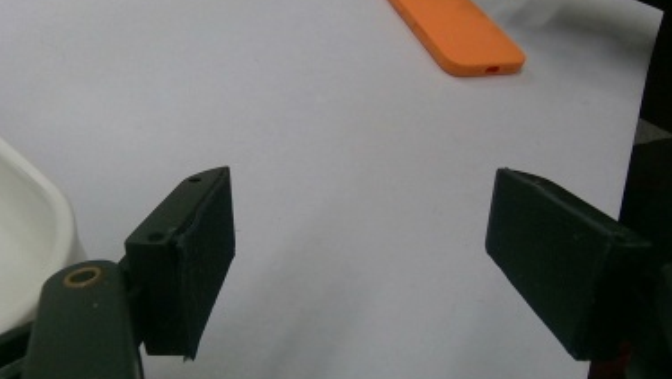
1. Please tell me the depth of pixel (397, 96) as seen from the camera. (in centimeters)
27.5 cm
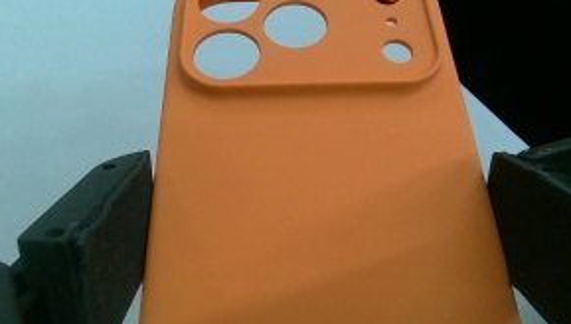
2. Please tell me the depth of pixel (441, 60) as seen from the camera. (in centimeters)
9.6 cm
